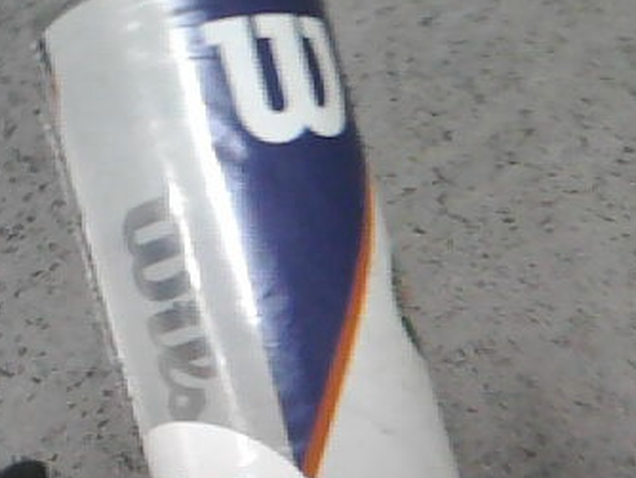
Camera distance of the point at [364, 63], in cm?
30.2
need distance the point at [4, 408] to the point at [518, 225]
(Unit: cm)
16.6
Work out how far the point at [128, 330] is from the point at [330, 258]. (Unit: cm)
4.9
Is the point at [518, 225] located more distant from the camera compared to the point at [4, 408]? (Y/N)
Y
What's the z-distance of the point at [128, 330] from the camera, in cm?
21.5
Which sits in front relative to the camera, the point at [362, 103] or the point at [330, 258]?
point at [330, 258]
